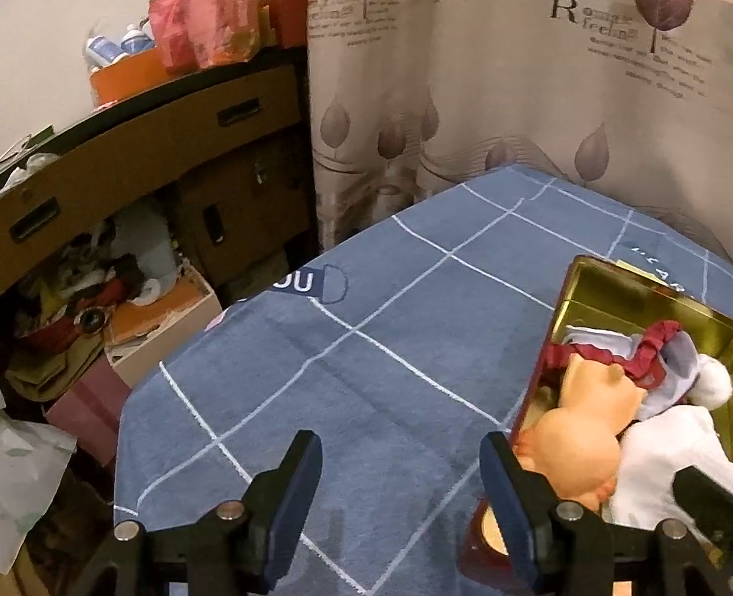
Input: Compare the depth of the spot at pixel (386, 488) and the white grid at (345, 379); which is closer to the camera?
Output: The spot at pixel (386, 488)
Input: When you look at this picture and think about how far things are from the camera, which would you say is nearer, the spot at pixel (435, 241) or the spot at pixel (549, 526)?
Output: The spot at pixel (549, 526)
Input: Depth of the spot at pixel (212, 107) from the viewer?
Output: 57.8 cm
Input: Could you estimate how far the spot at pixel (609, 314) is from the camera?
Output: 26.0 cm
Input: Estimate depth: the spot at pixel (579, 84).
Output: 38.1 cm
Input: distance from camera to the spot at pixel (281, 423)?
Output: 21.0 cm
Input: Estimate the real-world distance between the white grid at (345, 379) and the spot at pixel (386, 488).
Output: 7.9 cm
